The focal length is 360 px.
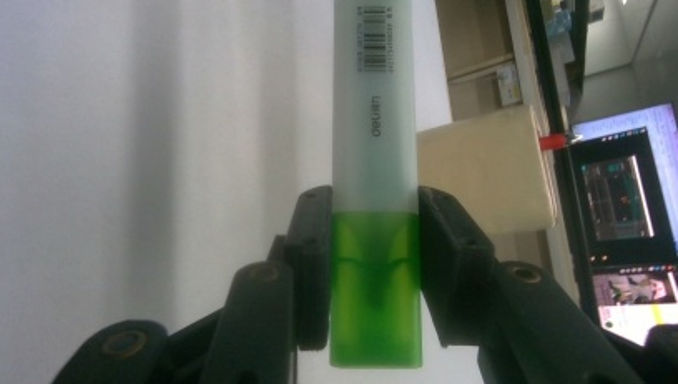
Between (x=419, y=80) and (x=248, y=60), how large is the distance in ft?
0.908

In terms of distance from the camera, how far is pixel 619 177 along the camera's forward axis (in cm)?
145.9

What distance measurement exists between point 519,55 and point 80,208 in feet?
5.127

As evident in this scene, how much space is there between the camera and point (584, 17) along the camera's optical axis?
2.548 m

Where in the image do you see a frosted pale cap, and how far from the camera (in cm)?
[374,148], 8.4 cm

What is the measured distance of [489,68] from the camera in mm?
1516

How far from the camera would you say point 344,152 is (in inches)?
3.33

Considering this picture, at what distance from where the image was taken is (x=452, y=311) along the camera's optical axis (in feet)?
0.226

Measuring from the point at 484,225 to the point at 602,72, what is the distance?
3.770 meters

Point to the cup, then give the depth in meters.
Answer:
(489,170), 0.235 meters

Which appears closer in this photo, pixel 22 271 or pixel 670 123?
pixel 22 271

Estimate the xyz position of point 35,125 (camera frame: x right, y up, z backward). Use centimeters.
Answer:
(-8.5, 1.9, -10.2)

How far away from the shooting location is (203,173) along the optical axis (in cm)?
14.6

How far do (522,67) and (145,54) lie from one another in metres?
1.499

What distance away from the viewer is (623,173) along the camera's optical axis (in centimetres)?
144.9

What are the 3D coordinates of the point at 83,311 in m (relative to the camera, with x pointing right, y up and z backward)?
(-0.073, -0.034, -0.104)

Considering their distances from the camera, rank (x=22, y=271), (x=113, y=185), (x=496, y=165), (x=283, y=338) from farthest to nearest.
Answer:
(x=496, y=165)
(x=113, y=185)
(x=22, y=271)
(x=283, y=338)

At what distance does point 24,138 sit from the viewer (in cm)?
9.9

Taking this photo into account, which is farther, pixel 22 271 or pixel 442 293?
pixel 22 271
